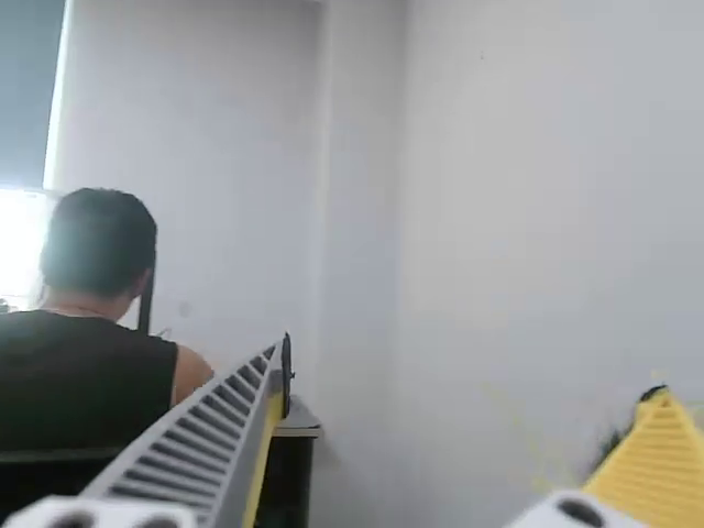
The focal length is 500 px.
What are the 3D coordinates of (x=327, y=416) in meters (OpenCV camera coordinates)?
(-0.042, 0.518, 1.639)

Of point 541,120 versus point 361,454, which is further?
point 361,454

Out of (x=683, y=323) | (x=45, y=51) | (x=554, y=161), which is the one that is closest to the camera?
(x=683, y=323)

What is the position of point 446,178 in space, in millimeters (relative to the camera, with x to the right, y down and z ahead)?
(294, -219, 1385)

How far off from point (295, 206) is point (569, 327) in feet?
3.503

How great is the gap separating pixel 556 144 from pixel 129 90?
1.358 m

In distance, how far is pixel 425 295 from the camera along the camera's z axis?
1447 millimetres

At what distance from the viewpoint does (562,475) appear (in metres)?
0.938

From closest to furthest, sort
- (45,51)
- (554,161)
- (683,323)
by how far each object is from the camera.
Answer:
1. (683,323)
2. (554,161)
3. (45,51)

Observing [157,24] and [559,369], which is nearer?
[559,369]

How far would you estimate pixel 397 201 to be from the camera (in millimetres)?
1655

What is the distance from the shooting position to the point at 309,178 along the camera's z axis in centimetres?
179.5

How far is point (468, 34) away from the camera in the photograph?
1350 mm

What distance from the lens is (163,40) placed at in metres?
1.720

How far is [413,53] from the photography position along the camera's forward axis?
163.0 cm

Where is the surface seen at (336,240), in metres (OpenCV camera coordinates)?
(-0.013, -0.058, 1.655)

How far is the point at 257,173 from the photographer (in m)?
1.754

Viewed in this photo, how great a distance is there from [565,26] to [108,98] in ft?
4.530

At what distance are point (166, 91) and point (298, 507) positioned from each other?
1.445m

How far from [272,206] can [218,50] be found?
0.579 metres

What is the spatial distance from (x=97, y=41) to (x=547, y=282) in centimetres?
158.5

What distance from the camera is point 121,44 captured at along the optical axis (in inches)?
66.32

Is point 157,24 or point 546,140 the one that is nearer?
point 546,140
